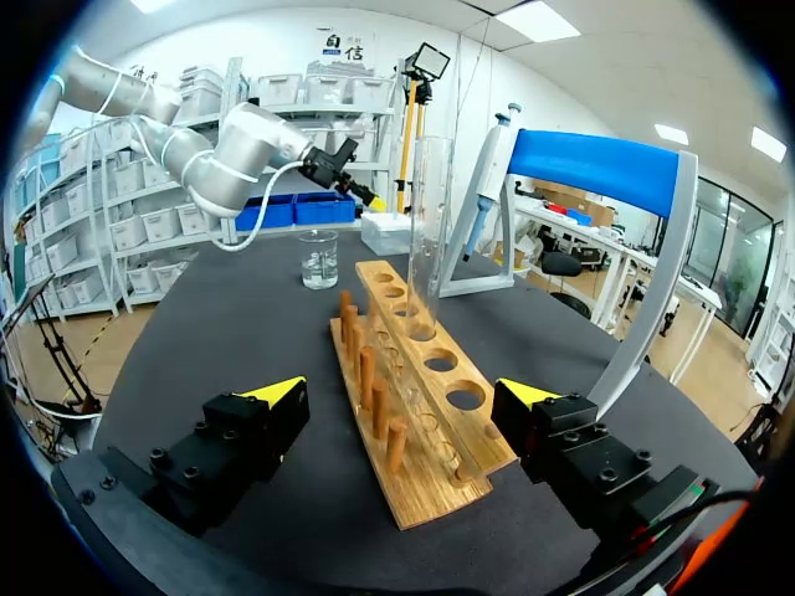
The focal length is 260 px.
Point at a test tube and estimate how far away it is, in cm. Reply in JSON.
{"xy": [435, 149], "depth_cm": 12.3}
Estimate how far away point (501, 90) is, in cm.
219.7
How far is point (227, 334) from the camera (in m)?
0.277
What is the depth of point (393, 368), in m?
0.239
